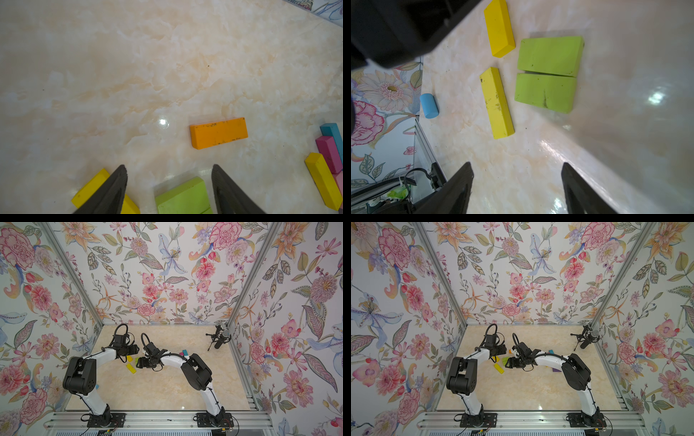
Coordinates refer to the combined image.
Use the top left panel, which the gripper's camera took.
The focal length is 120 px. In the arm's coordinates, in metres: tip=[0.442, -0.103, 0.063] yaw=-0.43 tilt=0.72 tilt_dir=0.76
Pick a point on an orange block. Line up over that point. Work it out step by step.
Orange block: pixel (219, 133)
Spot straight below the gripper: (156, 157)
Gap right in the picture ≈ 0.082 m
Gap up in the picture ≈ 0.025 m
Picture right, in the arm's axes = (cos(yaw), sin(yaw)) = (cos(-0.43), sin(-0.43)) = (0.909, -0.417)
Picture up, in the arm's axes = (-sin(yaw), cos(yaw)) = (0.417, 0.909)
Move = gap right * picture right + gap up * picture up = 0.082 * (0.909, -0.417) + 0.025 * (0.417, 0.909) = (0.085, -0.011) m
New position = tip + move = (0.442, -0.103) + (0.085, -0.011) = (0.527, -0.114) m
Length of the move = sqrt(0.085^2 + (-0.011)^2) = 0.086 m
Lined up to begin with (within 0.02 m)? 0.086 >= 0.02, so no
